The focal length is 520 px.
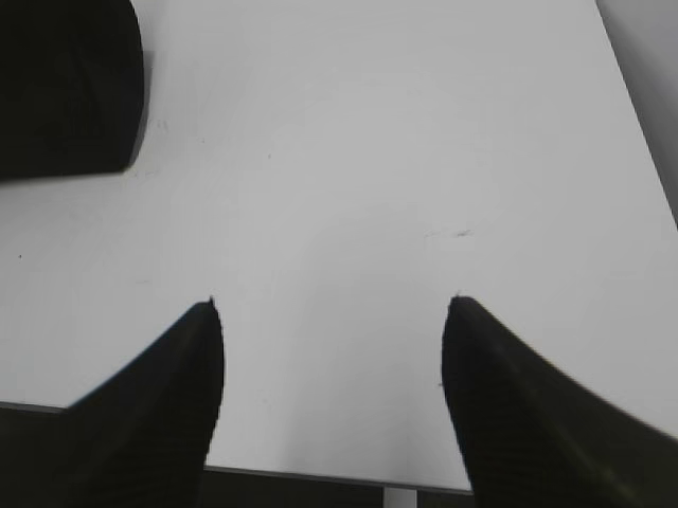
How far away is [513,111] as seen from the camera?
1.572 ft

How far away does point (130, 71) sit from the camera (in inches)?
16.04

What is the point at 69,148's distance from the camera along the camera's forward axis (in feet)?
1.33

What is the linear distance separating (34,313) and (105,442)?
13.86 inches

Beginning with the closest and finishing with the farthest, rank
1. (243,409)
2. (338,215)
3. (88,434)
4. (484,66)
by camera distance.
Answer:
(88,434)
(243,409)
(338,215)
(484,66)

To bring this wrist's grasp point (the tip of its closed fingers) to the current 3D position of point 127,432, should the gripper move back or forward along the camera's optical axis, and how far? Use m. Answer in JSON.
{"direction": "back", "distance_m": 0.051}

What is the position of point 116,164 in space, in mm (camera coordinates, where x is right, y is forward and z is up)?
(-181, 420, 57)

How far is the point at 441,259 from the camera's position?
1.309 feet

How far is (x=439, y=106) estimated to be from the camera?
48.0cm

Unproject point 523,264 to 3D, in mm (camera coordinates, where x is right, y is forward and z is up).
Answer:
(139, 398, -22)

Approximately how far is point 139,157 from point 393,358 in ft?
0.88

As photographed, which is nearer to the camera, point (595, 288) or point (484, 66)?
point (595, 288)

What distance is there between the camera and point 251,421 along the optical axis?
1.105 ft

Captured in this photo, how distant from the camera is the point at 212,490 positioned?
32.2cm

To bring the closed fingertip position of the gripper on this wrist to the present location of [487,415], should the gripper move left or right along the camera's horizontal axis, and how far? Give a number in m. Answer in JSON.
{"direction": "right", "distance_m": 0.028}

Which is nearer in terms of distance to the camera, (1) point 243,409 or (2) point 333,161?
(1) point 243,409

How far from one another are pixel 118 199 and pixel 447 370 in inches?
14.41

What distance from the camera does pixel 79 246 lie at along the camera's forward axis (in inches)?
15.53

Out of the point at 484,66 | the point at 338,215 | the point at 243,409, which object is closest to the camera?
the point at 243,409

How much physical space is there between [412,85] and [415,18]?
100 mm

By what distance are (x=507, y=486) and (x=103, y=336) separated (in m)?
0.34

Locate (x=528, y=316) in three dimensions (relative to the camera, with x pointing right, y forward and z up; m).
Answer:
(0.135, 0.377, -0.059)

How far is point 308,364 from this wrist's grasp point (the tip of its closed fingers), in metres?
0.24

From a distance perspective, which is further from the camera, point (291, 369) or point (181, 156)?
point (181, 156)

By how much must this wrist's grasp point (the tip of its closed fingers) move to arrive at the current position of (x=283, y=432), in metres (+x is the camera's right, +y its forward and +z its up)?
(-0.036, 0.213, -0.101)

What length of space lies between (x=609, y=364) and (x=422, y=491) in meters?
0.15

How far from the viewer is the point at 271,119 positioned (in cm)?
46.6
